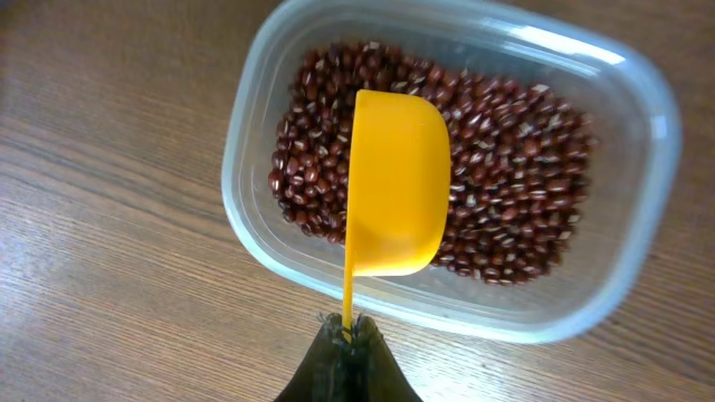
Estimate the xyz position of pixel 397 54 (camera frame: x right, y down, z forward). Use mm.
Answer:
(18, -63, 155)

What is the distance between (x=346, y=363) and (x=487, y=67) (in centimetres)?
14.0

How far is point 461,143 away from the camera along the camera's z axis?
0.547ft

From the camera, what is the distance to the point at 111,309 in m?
0.229

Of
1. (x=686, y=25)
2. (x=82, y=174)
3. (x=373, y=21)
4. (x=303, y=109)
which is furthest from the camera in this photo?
(x=82, y=174)

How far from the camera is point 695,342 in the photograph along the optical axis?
0.206 metres

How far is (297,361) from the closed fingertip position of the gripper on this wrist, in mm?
149

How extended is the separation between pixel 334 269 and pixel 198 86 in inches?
5.67

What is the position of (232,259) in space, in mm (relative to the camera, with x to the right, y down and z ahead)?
(-74, 36, 221)

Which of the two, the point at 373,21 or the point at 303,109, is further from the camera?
the point at 303,109

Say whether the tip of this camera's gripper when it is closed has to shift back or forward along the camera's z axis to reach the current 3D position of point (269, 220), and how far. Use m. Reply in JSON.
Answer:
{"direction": "forward", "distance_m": 0.061}

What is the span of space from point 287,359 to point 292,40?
0.182 metres

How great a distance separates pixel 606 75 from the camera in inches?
7.72

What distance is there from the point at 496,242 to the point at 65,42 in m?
0.273

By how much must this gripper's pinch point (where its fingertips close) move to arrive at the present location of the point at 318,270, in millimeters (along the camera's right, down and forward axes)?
(-14, -7, 50)

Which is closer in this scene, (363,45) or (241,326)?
(363,45)

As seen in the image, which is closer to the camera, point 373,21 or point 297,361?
point 373,21

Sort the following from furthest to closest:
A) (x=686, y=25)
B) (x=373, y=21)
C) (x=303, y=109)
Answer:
(x=686, y=25)
(x=303, y=109)
(x=373, y=21)

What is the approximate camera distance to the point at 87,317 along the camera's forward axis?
0.758 ft

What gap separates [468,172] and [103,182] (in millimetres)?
216

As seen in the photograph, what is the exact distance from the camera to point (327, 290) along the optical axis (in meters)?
0.142

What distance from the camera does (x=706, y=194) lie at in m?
0.199

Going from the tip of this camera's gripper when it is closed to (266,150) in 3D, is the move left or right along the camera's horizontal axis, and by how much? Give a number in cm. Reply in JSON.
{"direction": "left", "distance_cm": 3.9}

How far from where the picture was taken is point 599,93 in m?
0.197

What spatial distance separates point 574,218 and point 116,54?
0.265 metres

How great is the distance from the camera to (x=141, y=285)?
0.227 m

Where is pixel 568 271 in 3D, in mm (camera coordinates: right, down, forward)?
(123, 41, 208)
